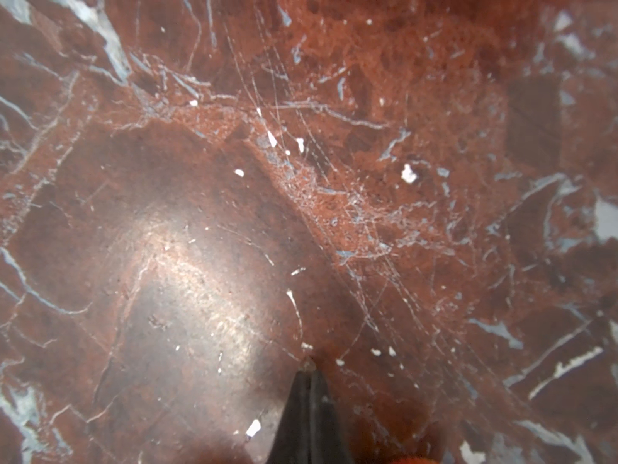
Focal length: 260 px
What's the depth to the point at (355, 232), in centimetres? Around 10.2 cm.
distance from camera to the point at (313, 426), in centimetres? Close to 6.8 cm.
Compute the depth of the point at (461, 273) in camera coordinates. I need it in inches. It's 4.0 in away.
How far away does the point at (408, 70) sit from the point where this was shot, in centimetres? The camera is 9.8 cm from the point at (408, 70).
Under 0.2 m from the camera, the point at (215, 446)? yes
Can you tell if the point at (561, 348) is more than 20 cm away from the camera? no
